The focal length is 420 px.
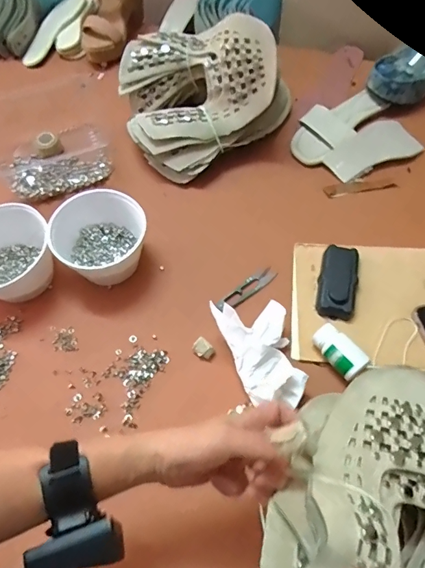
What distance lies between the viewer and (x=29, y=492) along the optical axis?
328 millimetres

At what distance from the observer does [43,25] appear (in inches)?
34.85

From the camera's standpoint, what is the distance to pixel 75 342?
0.57 meters

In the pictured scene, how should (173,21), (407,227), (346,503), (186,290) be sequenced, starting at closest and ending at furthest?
(346,503) < (186,290) < (407,227) < (173,21)

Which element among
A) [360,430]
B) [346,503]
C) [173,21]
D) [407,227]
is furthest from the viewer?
[173,21]

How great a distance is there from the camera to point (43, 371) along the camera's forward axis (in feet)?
1.80

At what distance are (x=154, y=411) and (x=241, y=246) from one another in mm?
268

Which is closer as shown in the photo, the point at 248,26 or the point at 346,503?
the point at 346,503

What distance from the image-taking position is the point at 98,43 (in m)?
0.86

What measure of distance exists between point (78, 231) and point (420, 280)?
19.18 inches

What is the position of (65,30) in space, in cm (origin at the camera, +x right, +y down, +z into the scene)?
(-30.7, -52.7, 87.7)

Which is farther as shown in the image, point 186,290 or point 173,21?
point 173,21

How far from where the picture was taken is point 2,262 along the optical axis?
0.61 m

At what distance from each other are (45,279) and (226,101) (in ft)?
1.26

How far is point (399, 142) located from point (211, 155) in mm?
320

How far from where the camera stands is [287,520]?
33.5 cm

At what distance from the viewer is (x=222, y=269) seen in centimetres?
61.2

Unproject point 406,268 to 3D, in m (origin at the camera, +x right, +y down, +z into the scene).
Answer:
(0.274, -0.023, 0.596)

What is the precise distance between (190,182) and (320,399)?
15.63 inches

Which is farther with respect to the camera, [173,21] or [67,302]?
[173,21]

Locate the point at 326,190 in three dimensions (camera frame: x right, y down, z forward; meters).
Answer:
(0.185, -0.152, 0.684)

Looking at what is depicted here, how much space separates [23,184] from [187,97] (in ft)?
1.03

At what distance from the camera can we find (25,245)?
62.3 centimetres
